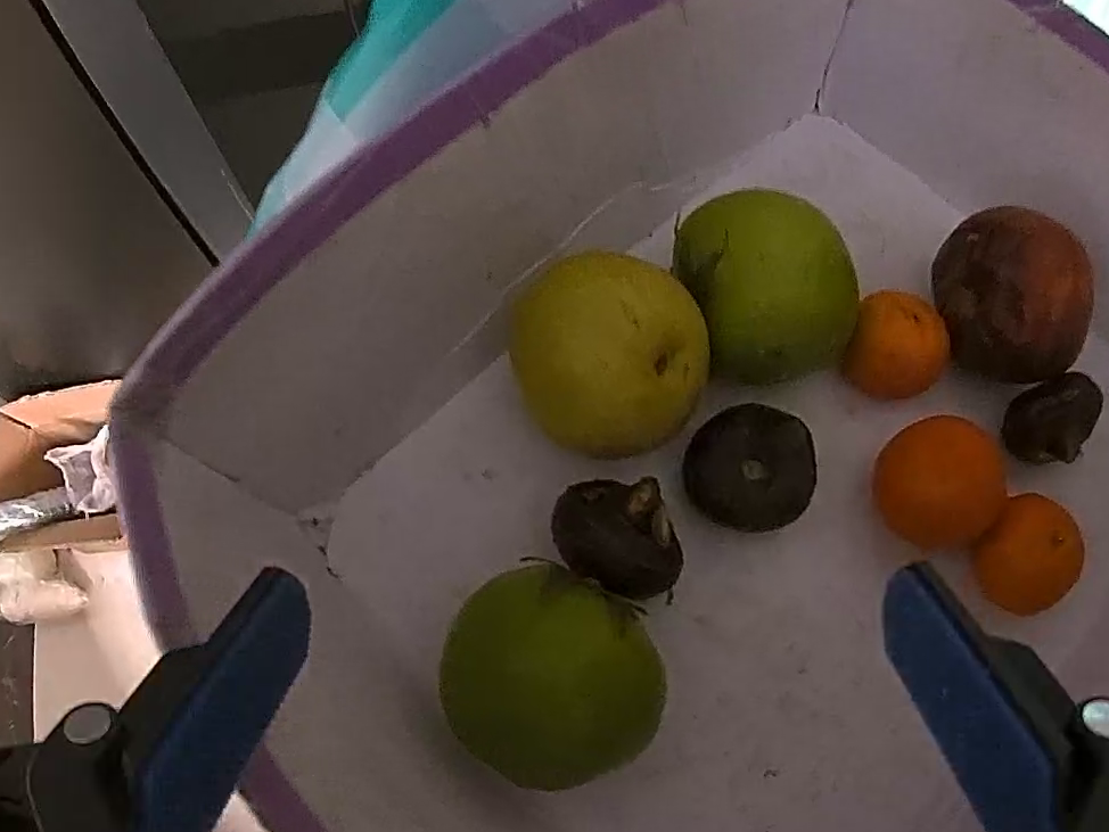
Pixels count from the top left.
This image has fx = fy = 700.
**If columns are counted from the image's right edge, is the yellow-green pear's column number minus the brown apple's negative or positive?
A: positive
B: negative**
A

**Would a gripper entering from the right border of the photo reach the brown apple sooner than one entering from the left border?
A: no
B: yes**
B

